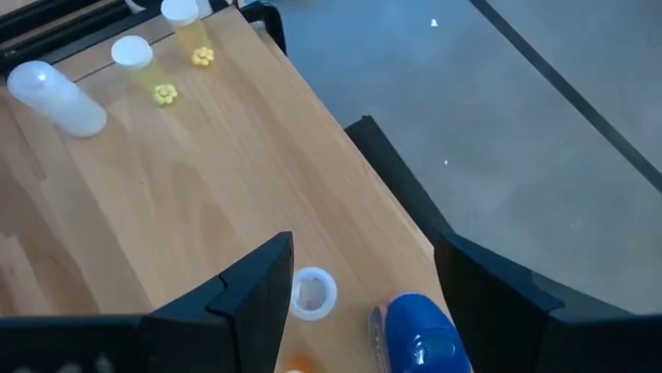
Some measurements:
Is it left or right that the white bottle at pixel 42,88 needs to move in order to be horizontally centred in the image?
right
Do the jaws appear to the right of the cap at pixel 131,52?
yes
